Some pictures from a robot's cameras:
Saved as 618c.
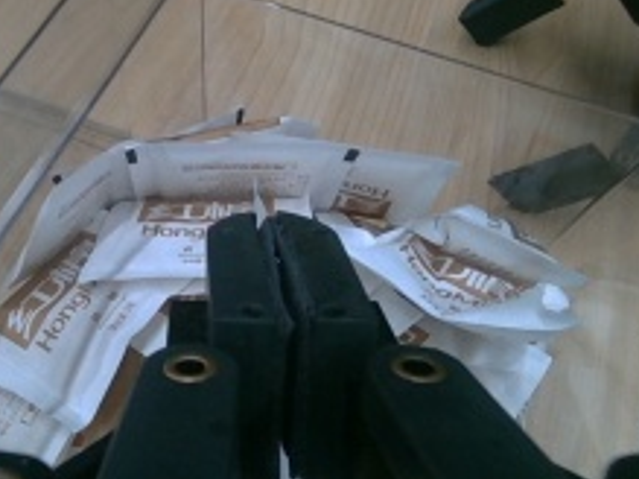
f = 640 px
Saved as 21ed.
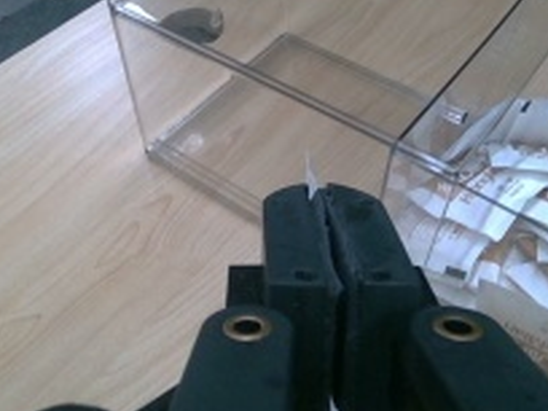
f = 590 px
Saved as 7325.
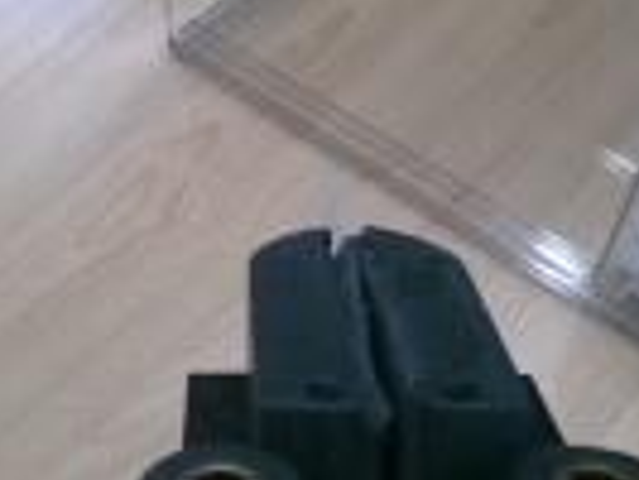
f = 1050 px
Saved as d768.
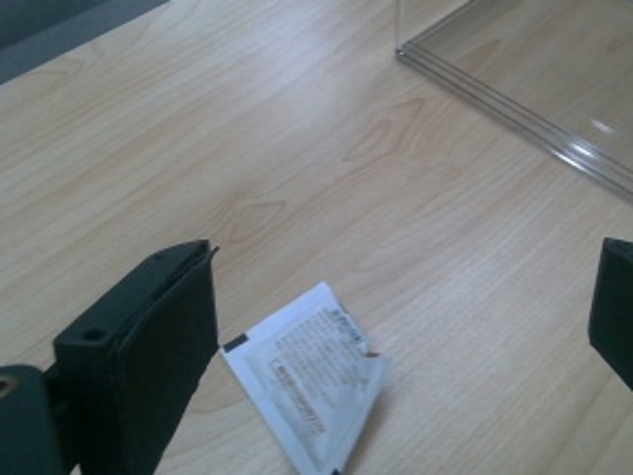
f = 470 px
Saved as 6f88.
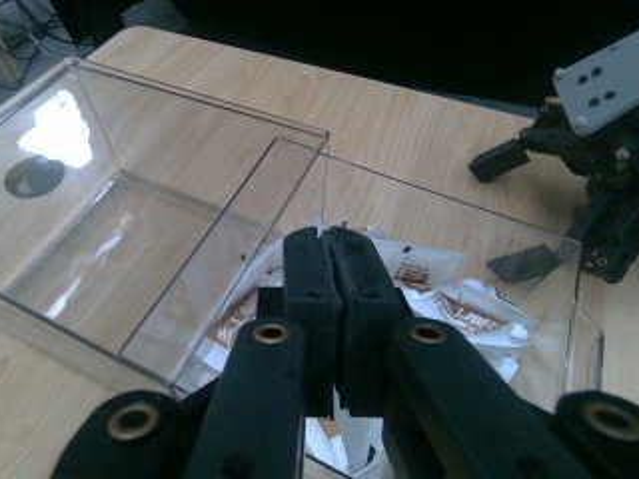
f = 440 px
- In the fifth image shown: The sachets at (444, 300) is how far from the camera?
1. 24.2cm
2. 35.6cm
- 1
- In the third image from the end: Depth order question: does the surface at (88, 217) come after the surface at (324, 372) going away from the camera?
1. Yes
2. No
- 1
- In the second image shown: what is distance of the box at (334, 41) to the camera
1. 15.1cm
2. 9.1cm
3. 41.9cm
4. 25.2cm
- 3
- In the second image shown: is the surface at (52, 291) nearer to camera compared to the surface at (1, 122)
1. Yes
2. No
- 1
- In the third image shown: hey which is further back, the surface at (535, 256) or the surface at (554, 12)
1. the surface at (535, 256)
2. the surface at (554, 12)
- 2
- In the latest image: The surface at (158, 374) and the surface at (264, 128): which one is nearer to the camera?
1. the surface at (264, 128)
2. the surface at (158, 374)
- 2
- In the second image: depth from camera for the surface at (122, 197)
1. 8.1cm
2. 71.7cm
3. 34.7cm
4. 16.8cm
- 3
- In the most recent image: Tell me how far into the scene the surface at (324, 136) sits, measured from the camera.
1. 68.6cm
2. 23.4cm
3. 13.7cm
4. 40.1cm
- 2
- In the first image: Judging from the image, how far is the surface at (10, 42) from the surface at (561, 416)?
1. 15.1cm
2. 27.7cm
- 2
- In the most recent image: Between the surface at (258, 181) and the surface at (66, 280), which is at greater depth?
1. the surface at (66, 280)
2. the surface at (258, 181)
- 1
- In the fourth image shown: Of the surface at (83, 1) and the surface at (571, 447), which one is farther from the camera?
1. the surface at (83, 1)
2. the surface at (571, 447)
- 1
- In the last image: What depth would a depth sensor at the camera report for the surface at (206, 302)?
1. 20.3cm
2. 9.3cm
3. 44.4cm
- 1
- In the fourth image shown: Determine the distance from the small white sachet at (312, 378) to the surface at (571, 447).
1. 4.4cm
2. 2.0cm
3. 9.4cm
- 3
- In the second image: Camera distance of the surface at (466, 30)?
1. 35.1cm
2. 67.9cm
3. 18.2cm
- 1
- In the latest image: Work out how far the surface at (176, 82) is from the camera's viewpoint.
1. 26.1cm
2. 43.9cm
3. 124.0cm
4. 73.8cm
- 2
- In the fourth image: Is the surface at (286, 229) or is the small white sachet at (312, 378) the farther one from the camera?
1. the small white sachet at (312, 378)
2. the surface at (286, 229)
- 2
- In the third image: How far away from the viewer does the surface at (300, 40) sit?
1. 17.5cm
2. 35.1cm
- 2
